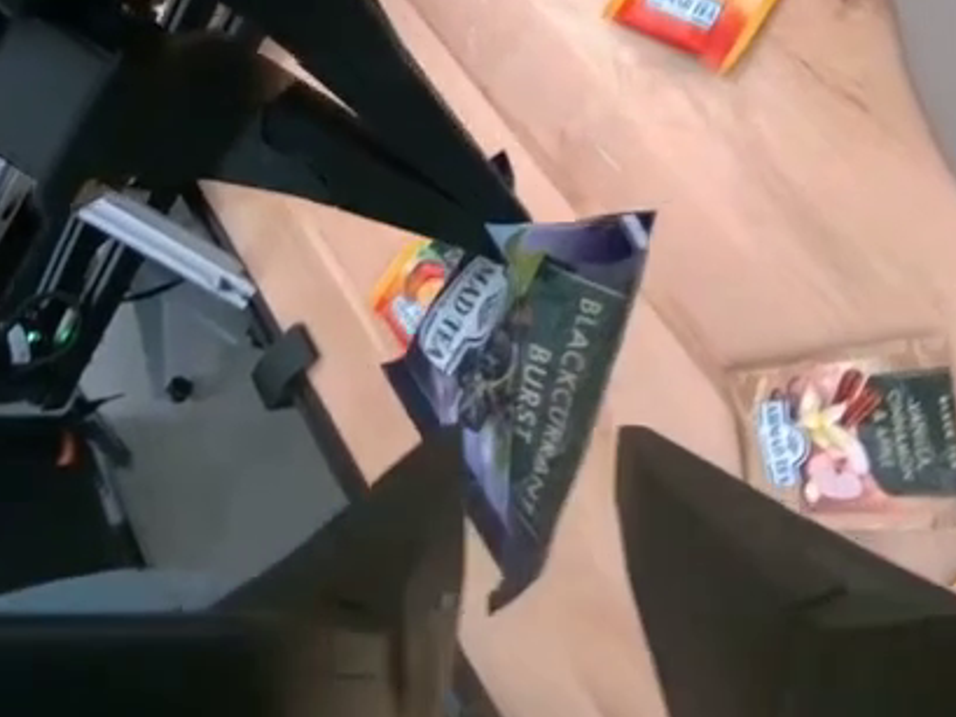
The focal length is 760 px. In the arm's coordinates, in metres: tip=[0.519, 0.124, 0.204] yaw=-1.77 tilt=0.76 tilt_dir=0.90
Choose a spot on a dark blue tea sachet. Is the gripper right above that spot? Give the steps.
Dark blue tea sachet: at (529, 372)
Spot straight below the gripper: (576, 450)
Error right in the image ≈ -0.012 m
Error up in the image ≈ 0.011 m
Image right, in the arm's axes = (cos(yaw), sin(yaw)) = (cos(-1.77), sin(-1.77)) = (-0.198, -0.980)
Image up, in the arm's axes = (-sin(yaw), cos(yaw)) = (0.980, -0.198)
Move = error right · image right + error up · image up = -0.012 · (-0.198, -0.980) + 0.011 · (0.980, -0.198) = (0.013, 0.010) m
Target = tip + move = (0.519, 0.124) + (0.013, 0.010) = (0.532, 0.134) m
Length of the move = √(0.013² + 0.010²) = 0.016 m
Lined up (within 0.02 m)? 0.016 < 0.02, so yes
